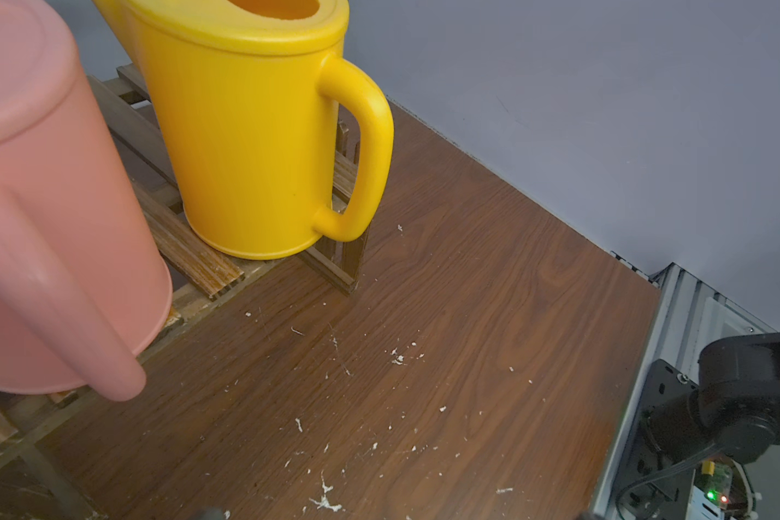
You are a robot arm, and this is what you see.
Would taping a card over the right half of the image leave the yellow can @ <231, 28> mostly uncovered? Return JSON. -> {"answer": "yes"}
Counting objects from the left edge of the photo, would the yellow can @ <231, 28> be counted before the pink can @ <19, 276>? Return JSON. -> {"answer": "no"}
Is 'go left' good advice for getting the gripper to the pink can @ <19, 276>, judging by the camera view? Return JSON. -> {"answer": "yes"}
